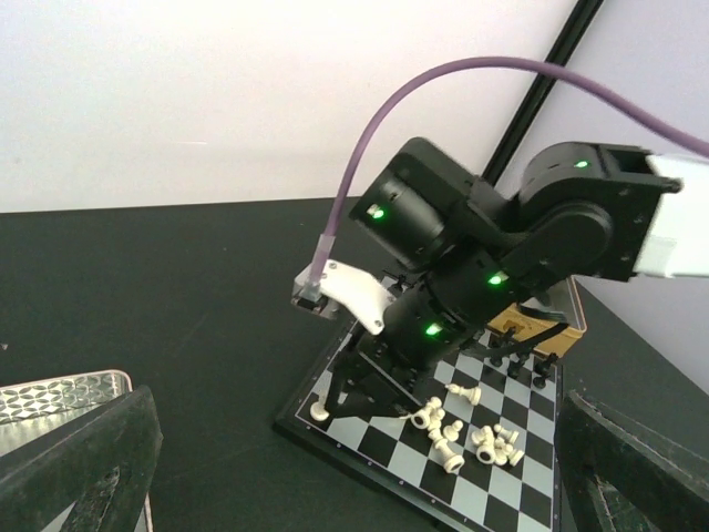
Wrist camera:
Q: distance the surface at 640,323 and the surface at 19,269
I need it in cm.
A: ~91.3 cm
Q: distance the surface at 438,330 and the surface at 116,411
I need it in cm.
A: ~23.7 cm
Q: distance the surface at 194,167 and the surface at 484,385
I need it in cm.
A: ~47.2 cm
